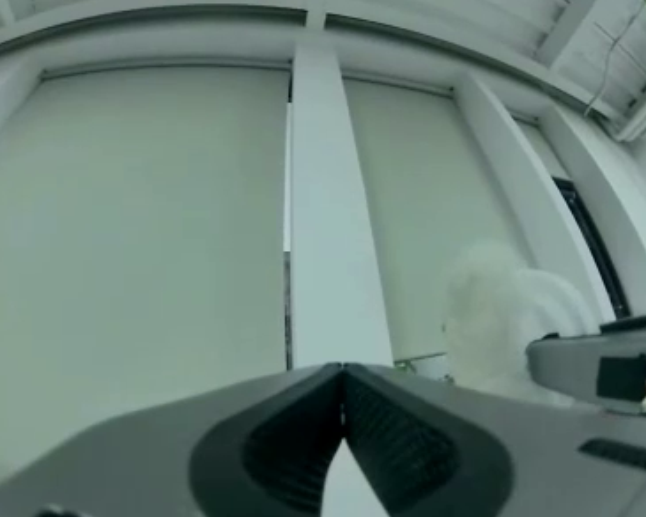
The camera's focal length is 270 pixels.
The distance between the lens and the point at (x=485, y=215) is 1.06 m.
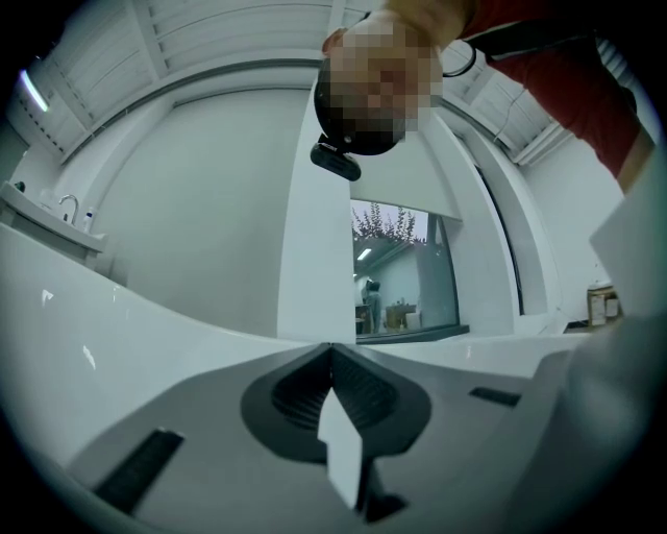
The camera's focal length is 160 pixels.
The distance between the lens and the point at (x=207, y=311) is 0.50 m.
